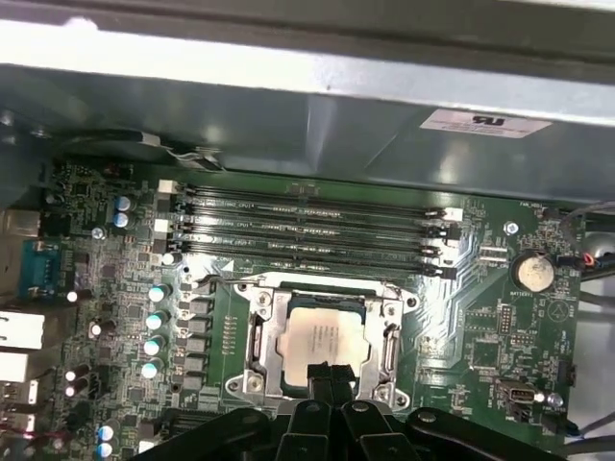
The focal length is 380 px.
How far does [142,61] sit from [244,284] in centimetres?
16.0

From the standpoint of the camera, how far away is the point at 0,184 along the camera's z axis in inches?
5.88

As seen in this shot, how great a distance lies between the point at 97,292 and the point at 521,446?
0.686ft

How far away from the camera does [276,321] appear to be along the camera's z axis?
206 mm

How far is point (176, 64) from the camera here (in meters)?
0.062

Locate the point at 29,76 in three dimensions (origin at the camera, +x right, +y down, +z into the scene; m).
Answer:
(-0.079, -0.045, 0.107)

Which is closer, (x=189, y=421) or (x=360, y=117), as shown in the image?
(x=360, y=117)

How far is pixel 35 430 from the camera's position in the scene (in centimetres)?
19.7

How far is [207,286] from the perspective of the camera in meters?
0.207

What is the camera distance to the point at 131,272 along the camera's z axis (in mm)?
212

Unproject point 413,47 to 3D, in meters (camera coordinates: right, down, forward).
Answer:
(0.018, -0.031, 0.063)

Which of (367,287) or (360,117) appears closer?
(360,117)

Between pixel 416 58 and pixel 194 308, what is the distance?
17.8 cm

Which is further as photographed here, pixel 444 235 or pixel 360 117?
pixel 444 235

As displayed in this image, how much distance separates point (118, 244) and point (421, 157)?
0.167 metres

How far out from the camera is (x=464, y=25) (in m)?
0.062

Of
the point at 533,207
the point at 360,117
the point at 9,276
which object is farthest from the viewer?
the point at 533,207

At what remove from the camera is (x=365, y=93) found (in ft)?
0.207

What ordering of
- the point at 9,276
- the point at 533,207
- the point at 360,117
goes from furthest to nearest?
the point at 533,207 > the point at 9,276 > the point at 360,117

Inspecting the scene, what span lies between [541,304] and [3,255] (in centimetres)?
28.8

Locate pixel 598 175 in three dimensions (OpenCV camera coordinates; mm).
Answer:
(114, -23, 147)

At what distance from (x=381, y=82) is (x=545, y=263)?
0.194 metres

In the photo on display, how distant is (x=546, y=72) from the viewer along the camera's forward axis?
0.064 metres
